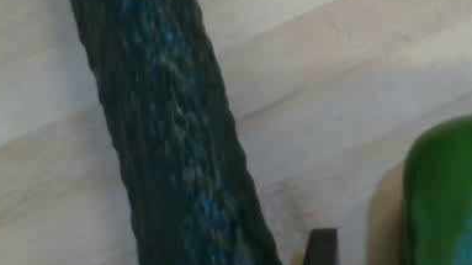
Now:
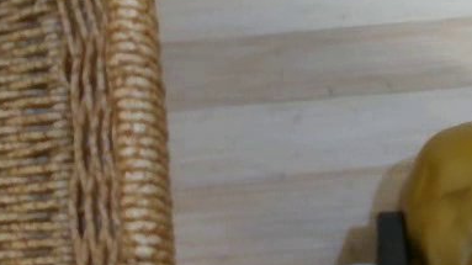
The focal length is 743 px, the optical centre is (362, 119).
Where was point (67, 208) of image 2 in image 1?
out of view
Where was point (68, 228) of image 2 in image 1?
out of view
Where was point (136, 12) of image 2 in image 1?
out of view
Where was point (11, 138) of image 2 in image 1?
out of view
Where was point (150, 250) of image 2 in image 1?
out of view
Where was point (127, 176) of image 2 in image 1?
out of view
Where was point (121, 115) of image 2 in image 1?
out of view
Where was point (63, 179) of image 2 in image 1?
out of view
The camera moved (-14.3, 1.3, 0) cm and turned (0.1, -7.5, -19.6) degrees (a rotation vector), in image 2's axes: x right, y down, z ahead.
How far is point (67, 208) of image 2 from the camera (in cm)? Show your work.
Match in image 1: out of view, so can't triangulate
Depth by eye ≈ 22.8 cm
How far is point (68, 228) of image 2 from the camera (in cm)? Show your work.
Match in image 1: out of view, so can't triangulate
Depth by eye ≈ 22.7 cm
